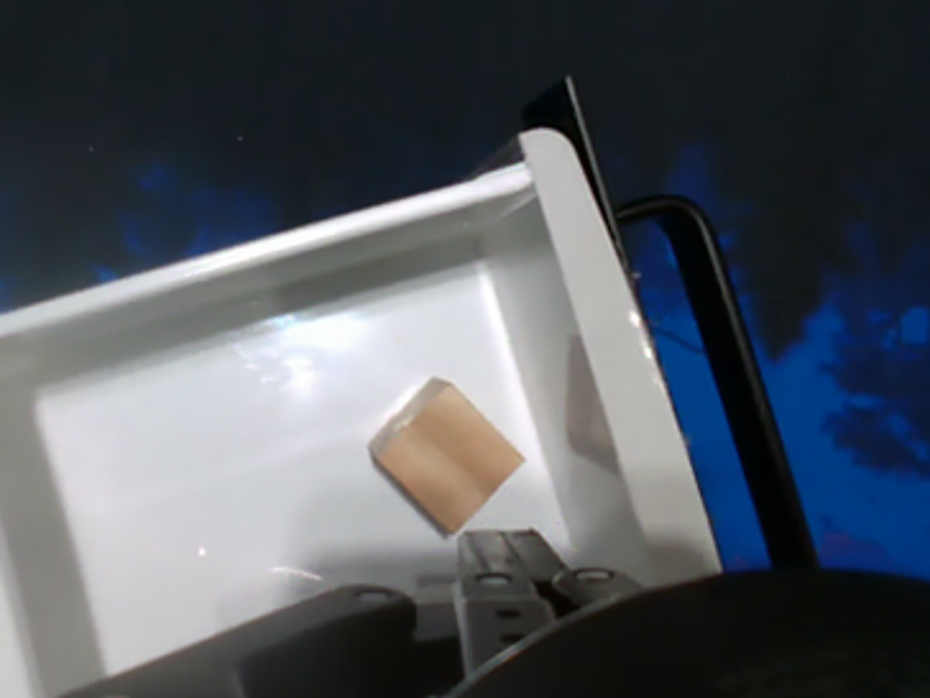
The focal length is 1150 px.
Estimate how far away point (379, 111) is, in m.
0.448
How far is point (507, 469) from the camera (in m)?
0.314
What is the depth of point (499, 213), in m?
0.292
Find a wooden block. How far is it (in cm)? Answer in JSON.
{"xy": [438, 448], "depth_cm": 31.3}
